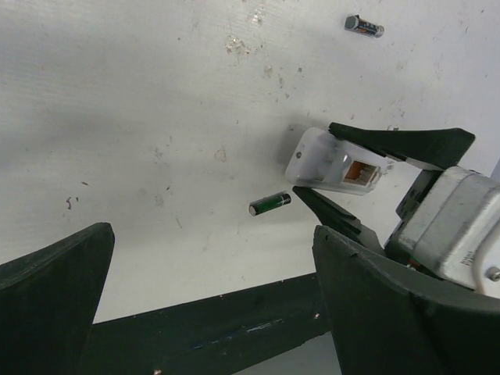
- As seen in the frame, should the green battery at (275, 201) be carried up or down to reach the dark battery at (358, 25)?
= up
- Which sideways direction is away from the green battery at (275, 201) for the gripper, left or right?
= left
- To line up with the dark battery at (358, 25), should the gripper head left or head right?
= right
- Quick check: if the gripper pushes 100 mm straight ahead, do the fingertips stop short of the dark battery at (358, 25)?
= yes
